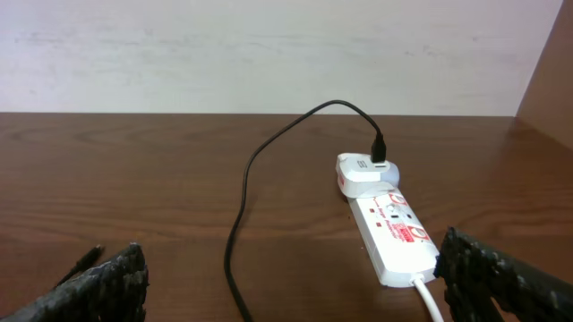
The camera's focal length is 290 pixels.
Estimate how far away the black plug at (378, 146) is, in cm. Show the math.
Real size: about 3.4 cm
Endpoints: (378, 133), (378, 162)
Size in the image = 162 - 133 = 29 px
Depth = focal length * real size / size in the image = 290 * 3.4 / 29 = 34.0 cm
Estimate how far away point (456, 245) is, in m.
0.083
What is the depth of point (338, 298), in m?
0.261
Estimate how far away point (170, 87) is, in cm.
58.2
